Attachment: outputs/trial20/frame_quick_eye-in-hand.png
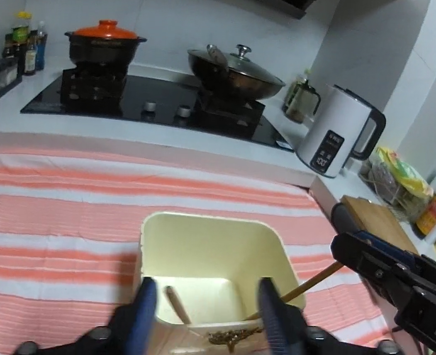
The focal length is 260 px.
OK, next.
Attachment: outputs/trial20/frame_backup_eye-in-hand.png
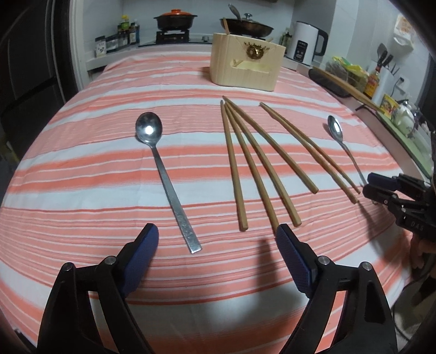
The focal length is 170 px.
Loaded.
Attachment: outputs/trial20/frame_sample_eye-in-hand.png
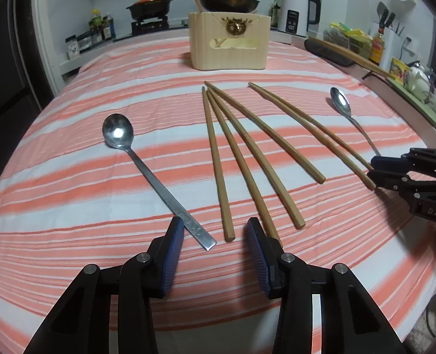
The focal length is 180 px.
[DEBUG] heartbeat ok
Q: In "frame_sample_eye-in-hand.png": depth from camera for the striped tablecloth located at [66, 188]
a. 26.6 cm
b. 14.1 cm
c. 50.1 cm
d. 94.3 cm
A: b
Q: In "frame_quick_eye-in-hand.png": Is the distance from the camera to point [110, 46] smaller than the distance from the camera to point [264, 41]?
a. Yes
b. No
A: a
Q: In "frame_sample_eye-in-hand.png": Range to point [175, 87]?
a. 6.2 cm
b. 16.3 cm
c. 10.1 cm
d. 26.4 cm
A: d
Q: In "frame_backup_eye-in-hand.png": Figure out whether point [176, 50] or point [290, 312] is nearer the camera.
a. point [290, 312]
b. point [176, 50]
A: a
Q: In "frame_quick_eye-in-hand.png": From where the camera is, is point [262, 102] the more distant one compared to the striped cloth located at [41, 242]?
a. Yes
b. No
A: a
